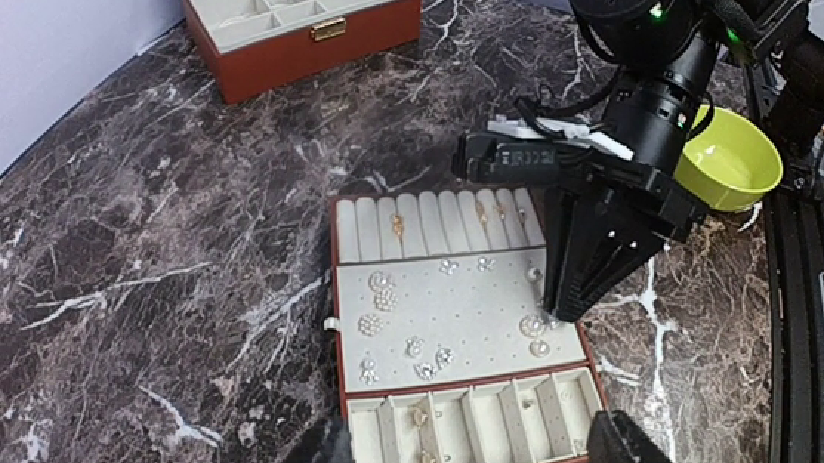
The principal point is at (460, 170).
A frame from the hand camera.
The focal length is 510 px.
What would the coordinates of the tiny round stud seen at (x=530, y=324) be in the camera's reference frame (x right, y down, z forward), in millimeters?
43, 97, 307
